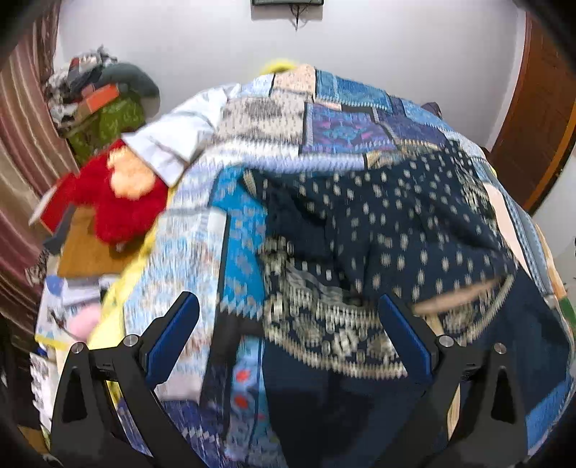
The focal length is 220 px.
**Which lies at a shorter distance from the camera: pixel 346,378 or pixel 189,158?**
Pixel 346,378.

**Which lies at a shorter distance from the camera: pixel 129,157 or pixel 349,372?**
Pixel 349,372.

**Which lies at a shorter distance from the camera: pixel 125,212 or pixel 157,256?**
Pixel 157,256.

